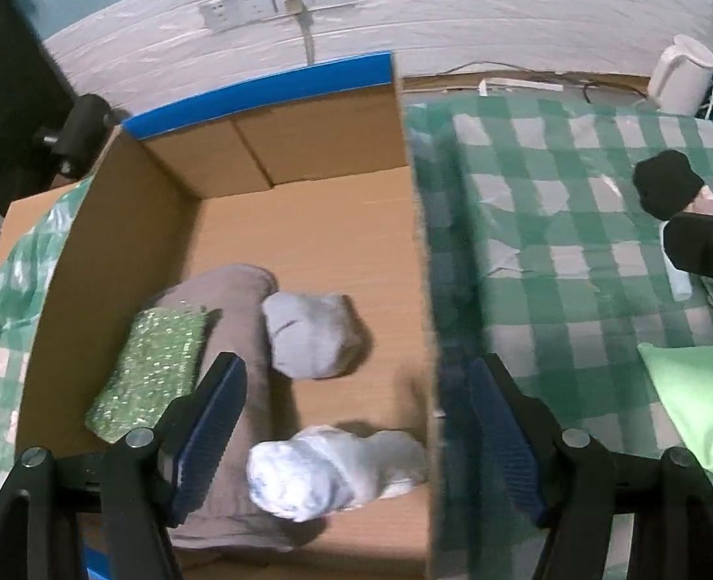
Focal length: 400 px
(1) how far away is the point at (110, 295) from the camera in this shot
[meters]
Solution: 0.248 m
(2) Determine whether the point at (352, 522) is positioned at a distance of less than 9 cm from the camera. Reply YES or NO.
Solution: NO
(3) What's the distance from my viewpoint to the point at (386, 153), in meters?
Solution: 0.291 m
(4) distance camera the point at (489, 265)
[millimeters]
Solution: 251 mm
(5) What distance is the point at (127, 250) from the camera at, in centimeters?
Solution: 26.9 cm
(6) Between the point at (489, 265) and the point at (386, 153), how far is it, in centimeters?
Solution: 11.6 cm
